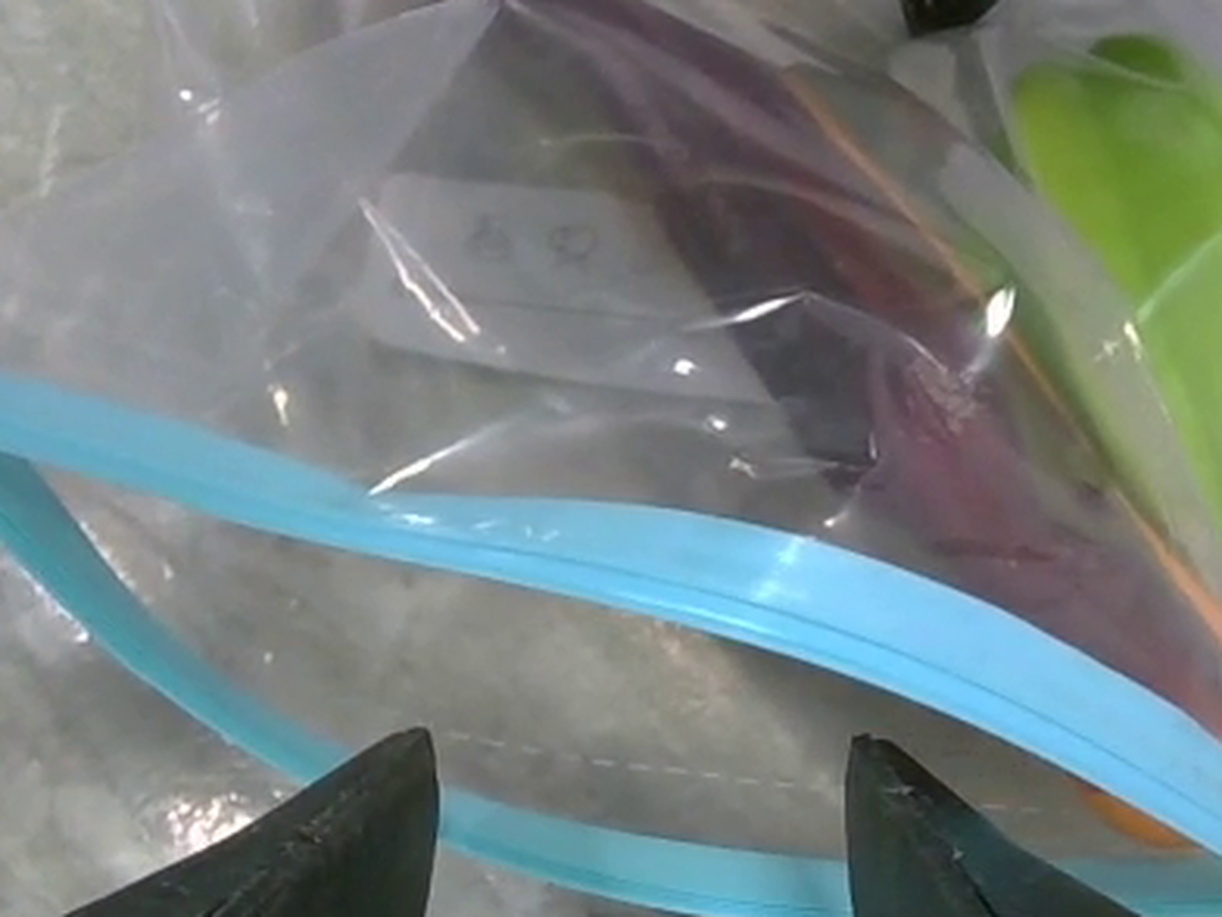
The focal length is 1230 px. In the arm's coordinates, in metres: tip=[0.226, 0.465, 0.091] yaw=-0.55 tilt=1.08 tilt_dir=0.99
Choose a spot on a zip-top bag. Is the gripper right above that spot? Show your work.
Zip-top bag: at (593, 310)
Going straight down, the gripper lands at: (631, 800)
Error right in the picture: about -0.008 m
Error up in the picture: about 0.088 m
Picture right, in the arm's axes = (cos(yaw), sin(yaw)) = (cos(-0.55), sin(-0.55)) = (0.853, -0.523)
Picture up, in the arm's axes = (-sin(yaw), cos(yaw)) = (0.523, 0.853)
Move = error right * picture right + error up * picture up = -0.008 * (0.853, -0.523) + 0.088 * (0.523, 0.853) = (0.039, 0.079) m
Goal = tip + move = (0.226, 0.465) + (0.039, 0.079) = (0.265, 0.544) m
Distance to move = sqrt(0.039^2 + 0.079^2) = 0.088 m
Lined up (within 0.02 m)? 0.088 >= 0.02, so no
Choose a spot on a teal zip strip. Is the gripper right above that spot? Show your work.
Teal zip strip: at (593, 566)
Going straight down, the gripper lands at: (631, 800)
Error right in the picture: about -0.004 m
Error up in the picture: about 0.021 m
Picture right, in the arm's axes = (cos(yaw), sin(yaw)) = (cos(-0.55), sin(-0.55)) = (0.853, -0.523)
Picture up, in the arm's axes = (-sin(yaw), cos(yaw)) = (0.523, 0.853)
Move = error right * picture right + error up * picture up = -0.004 * (0.853, -0.523) + 0.021 * (0.523, 0.853) = (0.008, 0.020) m
Goal = tip + move = (0.226, 0.465) + (0.008, 0.020) = (0.234, 0.485) m
Distance to move = sqrt(0.008^2 + 0.020^2) = 0.022 m
Lined up (within 0.02 m)? 0.022 >= 0.02, so no
